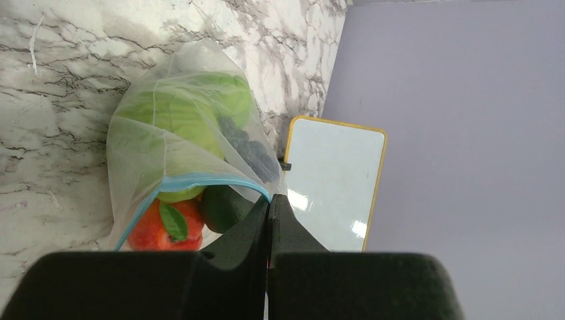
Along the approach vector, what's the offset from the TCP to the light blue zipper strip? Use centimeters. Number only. 1.0
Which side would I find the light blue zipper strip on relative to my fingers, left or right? left
